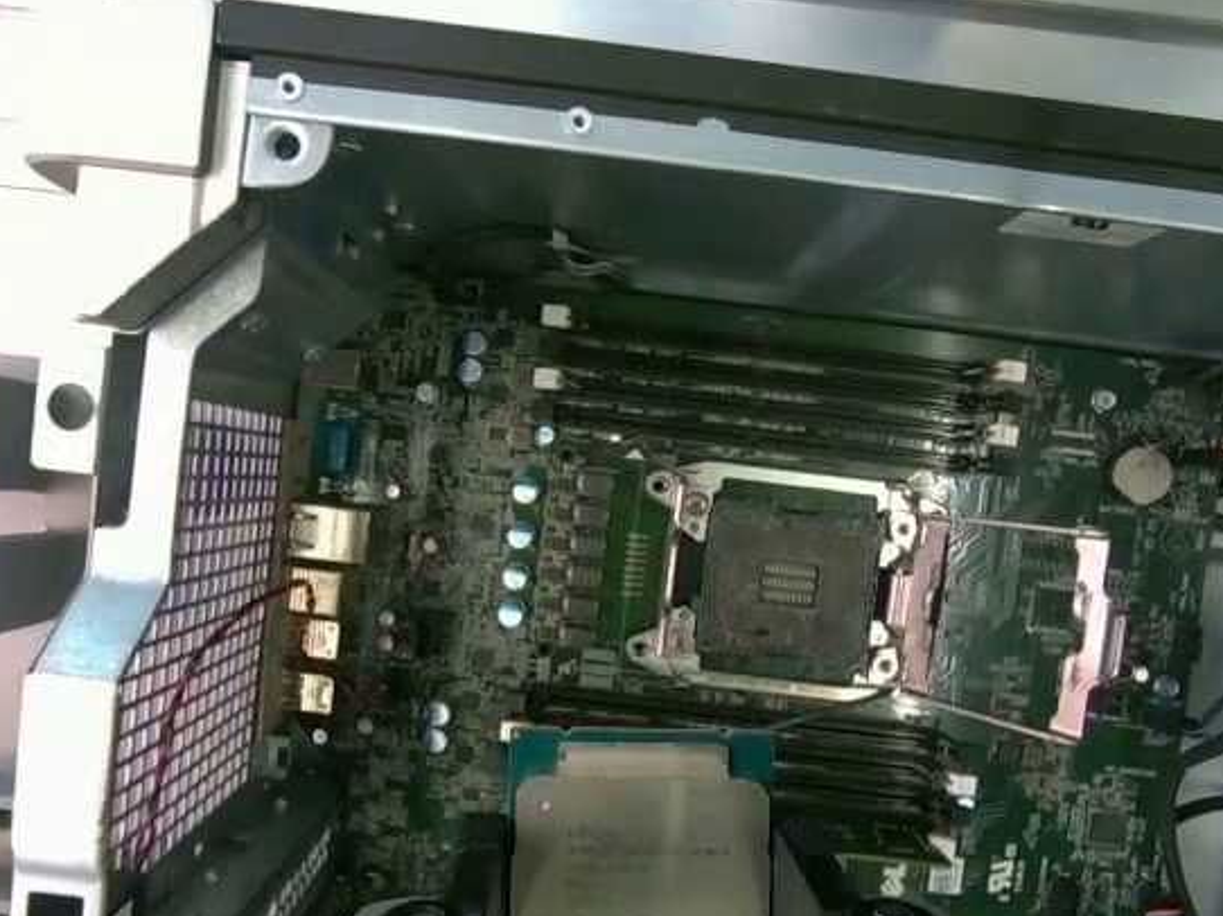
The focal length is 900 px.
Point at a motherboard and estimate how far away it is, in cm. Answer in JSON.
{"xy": [908, 551], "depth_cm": 30.0}
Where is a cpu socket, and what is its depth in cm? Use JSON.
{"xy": [802, 578], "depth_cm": 30.4}
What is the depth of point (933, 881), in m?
0.31
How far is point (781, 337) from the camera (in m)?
0.30
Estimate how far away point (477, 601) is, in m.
0.31
